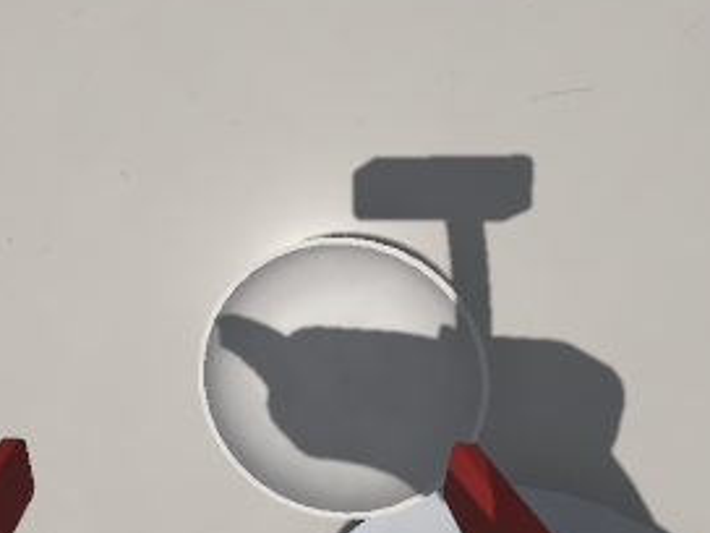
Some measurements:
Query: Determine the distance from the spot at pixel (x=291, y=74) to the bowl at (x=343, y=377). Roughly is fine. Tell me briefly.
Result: About 161 millimeters.
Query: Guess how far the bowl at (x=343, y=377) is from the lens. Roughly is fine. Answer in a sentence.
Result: It's 253 millimeters away.
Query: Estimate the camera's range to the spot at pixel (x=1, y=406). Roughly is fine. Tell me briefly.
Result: 257 millimeters.
